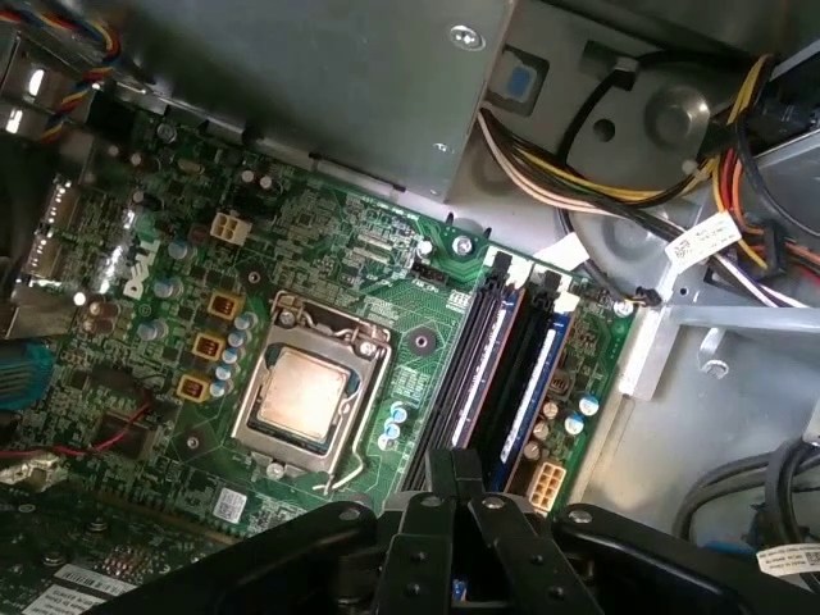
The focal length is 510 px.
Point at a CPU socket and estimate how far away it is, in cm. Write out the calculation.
Position in the image: (320, 368)
Opposite edges: (286, 468), (338, 312)
Size in the image = sqrt((338 - 286)^2 + (468 - 312)^2) = 164 px
Real size ≈ 6.9 cm
Distance from the camera = focal length * real size / size in the image = 510 * 6.9 / 164 = 21.5 cm
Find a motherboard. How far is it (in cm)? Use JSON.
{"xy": [283, 333], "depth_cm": 20.8}
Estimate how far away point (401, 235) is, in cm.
21.2
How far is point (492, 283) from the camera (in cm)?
20.0
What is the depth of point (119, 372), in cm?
20.9
